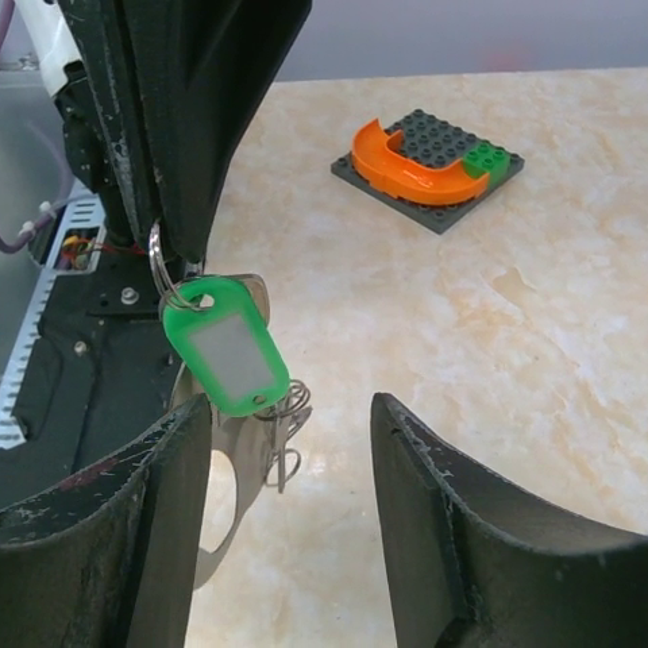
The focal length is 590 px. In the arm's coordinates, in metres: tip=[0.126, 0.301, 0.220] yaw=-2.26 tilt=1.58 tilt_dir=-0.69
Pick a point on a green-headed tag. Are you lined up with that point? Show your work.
Green-headed tag: at (227, 344)
Going straight down, the gripper lands at: (301, 624)
Offset right in the image ≈ -0.015 m
Offset up in the image ≈ 0.009 m
Image right, in the arm's axes = (cos(yaw), sin(yaw)) = (cos(-2.26), sin(-2.26)) = (-0.636, -0.772)
Image up, in the arm's axes = (-sin(yaw), cos(yaw)) = (0.772, -0.636)
Move = offset right × image right + offset up × image up = -0.015 × (-0.636, -0.772) + 0.009 × (0.772, -0.636) = (0.016, 0.006) m
Goal = tip + move = (0.126, 0.301) + (0.016, 0.006) = (0.142, 0.307) m
Length of the move = √(0.016² + 0.006²) = 0.017 m
Lined up (within 0.02 m)? 0.017 < 0.02, so yes
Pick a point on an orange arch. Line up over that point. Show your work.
Orange arch: at (423, 174)
Going straight down, the gripper lands at: (301, 624)
Offset right in the image ≈ 0.105 m
Offset up in the image ≈ 0.343 m
Image right, in the arm's axes = (cos(yaw), sin(yaw)) = (cos(-2.26), sin(-2.26)) = (-0.636, -0.772)
Image up, in the arm's axes = (-sin(yaw), cos(yaw)) = (0.772, -0.636)
Move = offset right × image right + offset up × image up = 0.105 × (-0.636, -0.772) + 0.343 × (0.772, -0.636) = (0.198, -0.299) m
Goal = tip + move = (0.126, 0.301) + (0.198, -0.299) = (0.324, 0.002) m
Length of the move = √(0.198² + (-0.299)²) = 0.359 m
Lined up before moving (within 0.02 m)? 0.359 ≥ 0.02, so no
